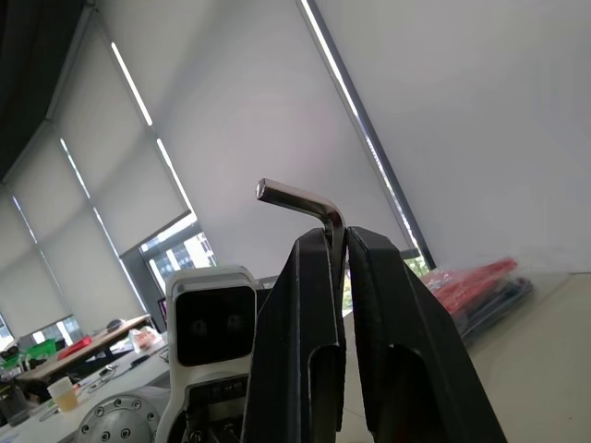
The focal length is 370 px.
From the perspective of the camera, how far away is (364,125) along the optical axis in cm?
113.3

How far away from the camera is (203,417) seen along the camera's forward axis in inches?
7.08

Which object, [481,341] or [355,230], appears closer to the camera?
[355,230]

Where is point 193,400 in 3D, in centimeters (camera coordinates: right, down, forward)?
(-4.9, 8.9, 18.1)

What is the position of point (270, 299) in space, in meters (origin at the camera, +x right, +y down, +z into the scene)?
(-0.004, 0.016, 0.073)

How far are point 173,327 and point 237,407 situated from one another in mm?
52

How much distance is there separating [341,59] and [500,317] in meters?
0.874

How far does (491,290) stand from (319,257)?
592 millimetres

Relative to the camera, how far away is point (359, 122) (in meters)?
1.138

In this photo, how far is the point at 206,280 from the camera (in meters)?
0.191

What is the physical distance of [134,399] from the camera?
23.9cm

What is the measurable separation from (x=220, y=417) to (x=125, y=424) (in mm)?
93

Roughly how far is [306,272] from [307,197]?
1.12 inches

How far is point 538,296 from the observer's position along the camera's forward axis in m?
0.567

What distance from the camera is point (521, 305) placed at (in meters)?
0.567

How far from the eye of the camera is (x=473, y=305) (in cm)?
55.2

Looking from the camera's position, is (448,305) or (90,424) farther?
(448,305)

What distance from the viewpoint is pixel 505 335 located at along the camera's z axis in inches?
20.07

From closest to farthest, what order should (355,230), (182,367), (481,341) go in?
(355,230) → (182,367) → (481,341)

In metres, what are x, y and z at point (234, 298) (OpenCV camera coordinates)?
(-0.030, 0.041, 0.192)

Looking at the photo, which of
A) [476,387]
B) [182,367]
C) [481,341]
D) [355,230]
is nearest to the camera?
[476,387]

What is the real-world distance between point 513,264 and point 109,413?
2.050ft

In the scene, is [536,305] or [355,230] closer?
[355,230]
